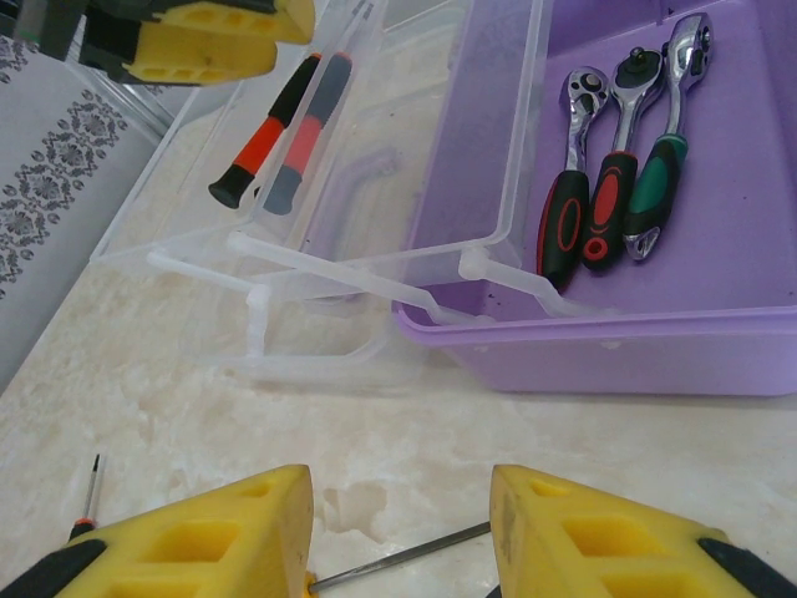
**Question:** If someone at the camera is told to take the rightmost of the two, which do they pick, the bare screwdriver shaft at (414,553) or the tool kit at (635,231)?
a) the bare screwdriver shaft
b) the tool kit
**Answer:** b

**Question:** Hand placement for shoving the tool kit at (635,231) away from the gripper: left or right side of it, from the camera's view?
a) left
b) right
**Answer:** a

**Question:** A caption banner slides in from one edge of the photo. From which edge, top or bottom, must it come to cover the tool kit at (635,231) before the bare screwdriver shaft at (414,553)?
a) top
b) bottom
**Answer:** a

